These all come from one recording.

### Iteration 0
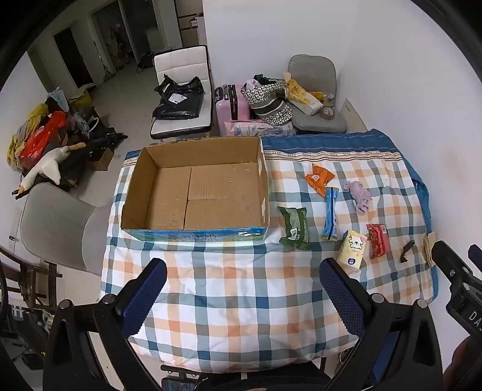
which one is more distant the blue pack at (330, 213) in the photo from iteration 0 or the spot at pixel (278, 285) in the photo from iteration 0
blue pack at (330, 213) in the photo from iteration 0

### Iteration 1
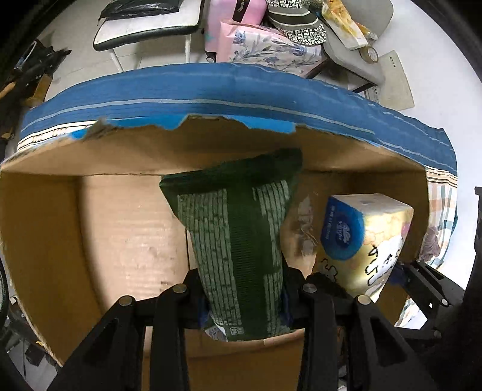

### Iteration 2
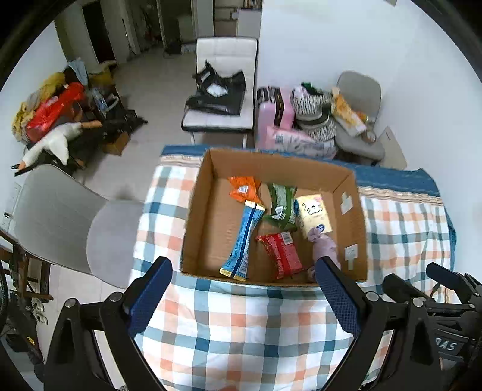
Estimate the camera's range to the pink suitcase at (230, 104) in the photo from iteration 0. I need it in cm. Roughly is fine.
108
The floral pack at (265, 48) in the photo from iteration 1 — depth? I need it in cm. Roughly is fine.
58
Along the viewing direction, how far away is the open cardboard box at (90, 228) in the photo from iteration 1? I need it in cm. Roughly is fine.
14
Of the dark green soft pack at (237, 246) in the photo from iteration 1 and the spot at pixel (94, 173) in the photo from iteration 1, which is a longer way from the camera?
spot at pixel (94, 173) in the photo from iteration 1
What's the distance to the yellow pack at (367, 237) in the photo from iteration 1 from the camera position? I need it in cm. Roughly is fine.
8
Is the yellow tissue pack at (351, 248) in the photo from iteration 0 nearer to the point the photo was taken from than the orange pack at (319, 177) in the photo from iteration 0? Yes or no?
yes
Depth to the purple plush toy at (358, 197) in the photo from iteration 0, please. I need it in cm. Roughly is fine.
46
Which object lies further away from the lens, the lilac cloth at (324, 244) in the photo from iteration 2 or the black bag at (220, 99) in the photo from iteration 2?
black bag
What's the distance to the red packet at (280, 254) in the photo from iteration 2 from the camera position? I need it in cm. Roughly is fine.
35
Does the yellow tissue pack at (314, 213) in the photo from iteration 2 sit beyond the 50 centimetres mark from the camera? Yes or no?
no
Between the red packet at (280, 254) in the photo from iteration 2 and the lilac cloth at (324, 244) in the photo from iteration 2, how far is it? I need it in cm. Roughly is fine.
9
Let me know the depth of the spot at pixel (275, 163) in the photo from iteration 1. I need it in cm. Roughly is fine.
9
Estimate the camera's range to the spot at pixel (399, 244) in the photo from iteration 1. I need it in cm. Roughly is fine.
9
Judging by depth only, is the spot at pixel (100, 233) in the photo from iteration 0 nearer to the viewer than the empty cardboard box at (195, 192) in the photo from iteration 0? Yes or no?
no
